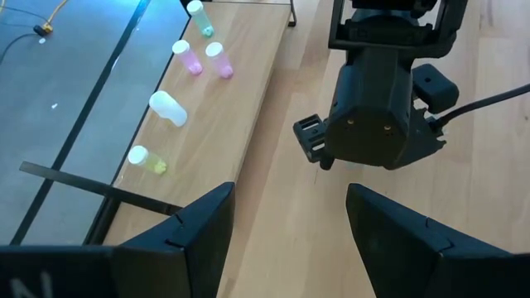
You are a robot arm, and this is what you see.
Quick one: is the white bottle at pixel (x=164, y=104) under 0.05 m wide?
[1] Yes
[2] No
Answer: [1]
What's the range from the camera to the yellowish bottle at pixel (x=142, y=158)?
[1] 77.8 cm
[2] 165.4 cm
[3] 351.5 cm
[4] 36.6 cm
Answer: [4]
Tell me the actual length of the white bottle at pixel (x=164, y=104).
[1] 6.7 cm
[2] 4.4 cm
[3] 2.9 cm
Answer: [1]
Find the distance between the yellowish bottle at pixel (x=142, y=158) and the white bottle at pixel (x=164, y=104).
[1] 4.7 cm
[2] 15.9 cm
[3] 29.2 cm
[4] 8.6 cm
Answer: [4]
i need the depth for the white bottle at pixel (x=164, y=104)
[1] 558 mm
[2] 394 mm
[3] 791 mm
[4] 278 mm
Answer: [2]
